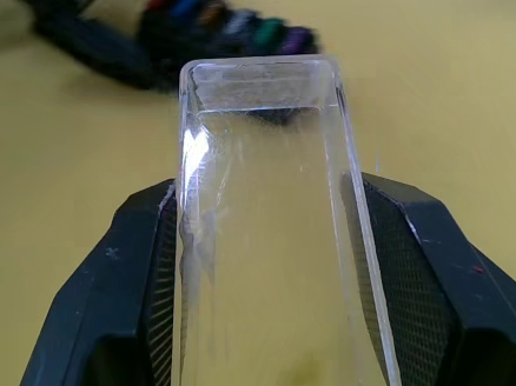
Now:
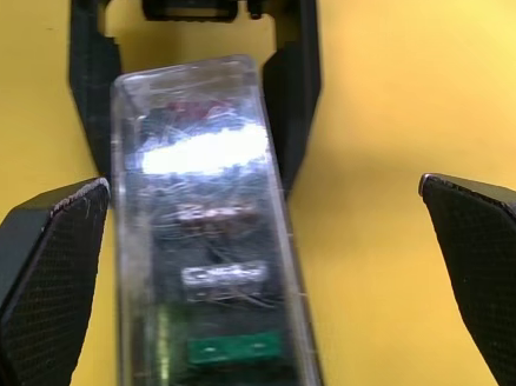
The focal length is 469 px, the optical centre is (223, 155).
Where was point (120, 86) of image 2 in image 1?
moved
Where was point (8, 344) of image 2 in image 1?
on the gripper
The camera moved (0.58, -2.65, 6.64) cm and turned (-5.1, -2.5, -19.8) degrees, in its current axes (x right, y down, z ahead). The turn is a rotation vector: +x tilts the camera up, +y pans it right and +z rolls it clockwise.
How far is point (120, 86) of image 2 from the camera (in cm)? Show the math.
In image 1: it moved, so can't triangulate
Estimated depth ~ 12.8 cm
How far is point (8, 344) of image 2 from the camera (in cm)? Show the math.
In image 1: it moves with the camera, so can't triangulate
Estimated depth ~ 5.8 cm
